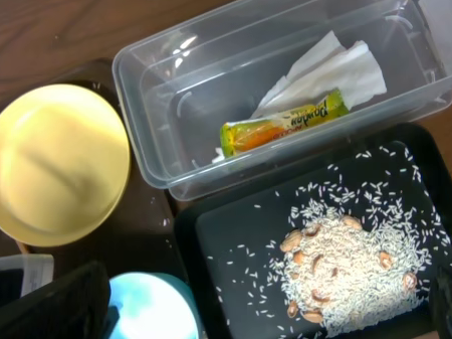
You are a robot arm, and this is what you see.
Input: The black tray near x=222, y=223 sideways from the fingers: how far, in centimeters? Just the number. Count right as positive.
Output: -4.8
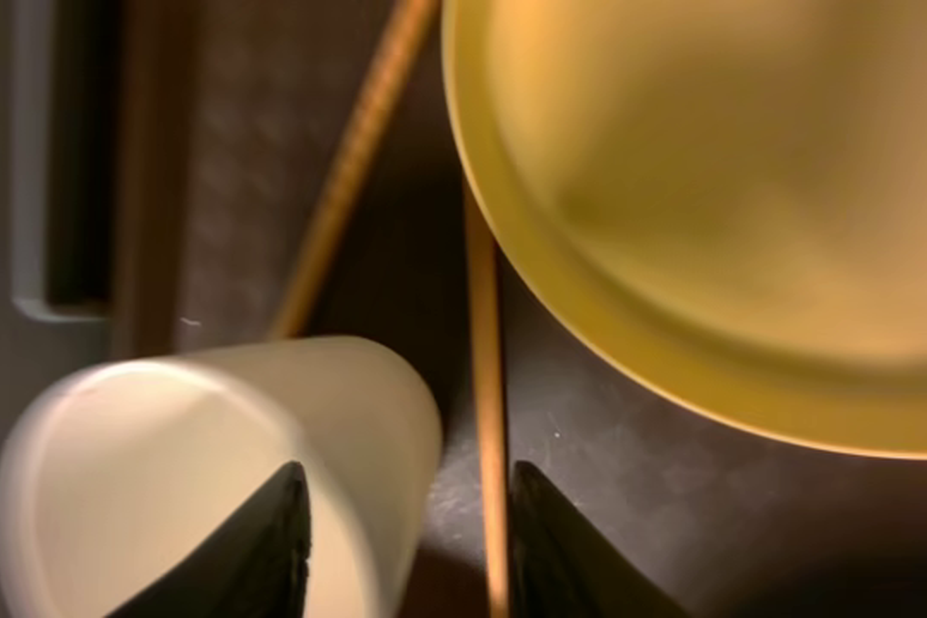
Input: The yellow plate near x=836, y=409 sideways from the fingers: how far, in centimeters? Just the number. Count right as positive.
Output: 9.9
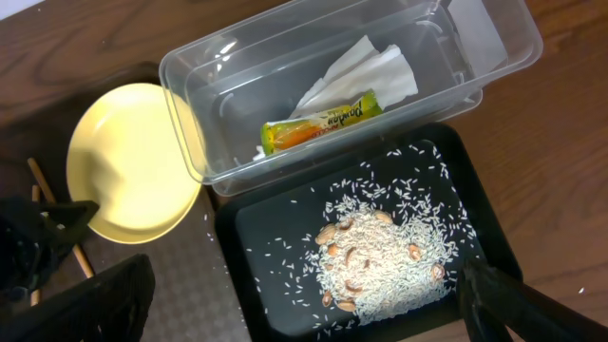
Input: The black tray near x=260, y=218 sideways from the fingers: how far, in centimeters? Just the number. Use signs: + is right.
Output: -4.8
